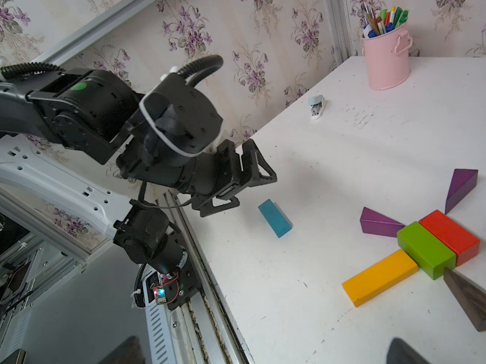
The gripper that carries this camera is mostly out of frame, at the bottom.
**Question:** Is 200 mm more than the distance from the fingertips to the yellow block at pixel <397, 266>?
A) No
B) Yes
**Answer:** A

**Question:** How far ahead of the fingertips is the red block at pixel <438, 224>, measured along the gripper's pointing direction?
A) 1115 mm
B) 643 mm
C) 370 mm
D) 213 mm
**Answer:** D

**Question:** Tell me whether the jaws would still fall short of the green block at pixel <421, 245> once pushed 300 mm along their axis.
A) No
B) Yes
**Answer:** A

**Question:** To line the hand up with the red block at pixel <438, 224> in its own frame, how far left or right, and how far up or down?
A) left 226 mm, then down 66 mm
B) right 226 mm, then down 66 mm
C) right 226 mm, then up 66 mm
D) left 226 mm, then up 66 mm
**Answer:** B

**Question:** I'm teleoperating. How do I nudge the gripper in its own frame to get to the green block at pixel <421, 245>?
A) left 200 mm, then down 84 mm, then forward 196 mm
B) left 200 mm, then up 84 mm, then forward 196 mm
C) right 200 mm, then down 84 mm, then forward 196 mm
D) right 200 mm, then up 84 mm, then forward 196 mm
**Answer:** C

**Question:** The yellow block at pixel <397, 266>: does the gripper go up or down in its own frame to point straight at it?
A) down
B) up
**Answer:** A

